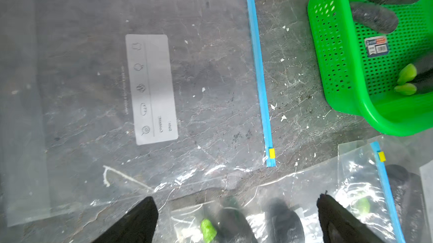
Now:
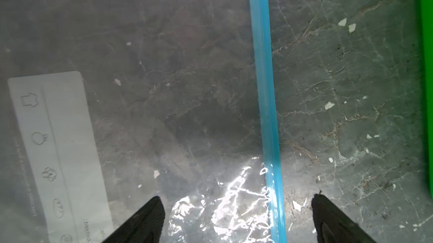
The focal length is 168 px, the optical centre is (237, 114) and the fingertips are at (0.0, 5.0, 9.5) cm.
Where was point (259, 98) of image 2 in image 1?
[254, 54]
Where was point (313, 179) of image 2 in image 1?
[279, 93]
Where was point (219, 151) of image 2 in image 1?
[235, 78]
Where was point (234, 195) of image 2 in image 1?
[243, 101]
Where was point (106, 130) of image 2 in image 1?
[178, 65]
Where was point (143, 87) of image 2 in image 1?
[199, 45]
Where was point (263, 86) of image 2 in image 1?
[255, 48]
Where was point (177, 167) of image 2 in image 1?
[214, 86]
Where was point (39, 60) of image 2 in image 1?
[145, 27]
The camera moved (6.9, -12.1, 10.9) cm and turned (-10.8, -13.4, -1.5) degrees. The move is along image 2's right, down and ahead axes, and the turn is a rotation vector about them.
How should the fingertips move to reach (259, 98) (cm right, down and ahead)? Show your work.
Match in image 1: (254, 54)
Lens distortion: small, but non-square pixels can throw off triangulation
Depth by eye ≈ 11.7 cm
Right of the camera = (x - centre x) · depth / focal length = (259 - 237) · 11.7 / 168 = 1.5 cm
Down from the camera = (y - centre y) · depth / focal length = (98 - 114) · 11.7 / 168 = -1.1 cm
From the fingertips = (right, down, depth) - fingertips = (1.5, -1.1, 11.7) - (0.0, 5.0, 9.5) = (1.5, -6.1, 2.2) cm
Between the fingers? no
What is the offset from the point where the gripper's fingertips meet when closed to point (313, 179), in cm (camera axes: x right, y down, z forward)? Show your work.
Match in image 1: (279, 93)
Lens distortion: small
Corrected for the turn = (279, 93) rotated by (10.8, 13.4, 1.5) degrees = (329, 58)
Shift in y = 58 - 179 = -121 px
Pixels from centre = 58 - 114 = -56 px
Depth = (focal length · move down - pixels from centre · move ahead) / shift = (168 · (-12.1) - (-56) · 10.9) / (-121) = (-2032.8 - (-610.4)) / (-121) = -1422.4 / (-121) = 11.8 cm
Right of the camera ≈ 5.3 cm
Down from the camera ≈ 4.3 cm
From the fingertips = (right, down, depth) - fingertips = (5.3, 4.3, 11.8) - (0.0, 5.0, 9.5) = (5.3, -0.7, 2.3) cm
Between the fingers? no
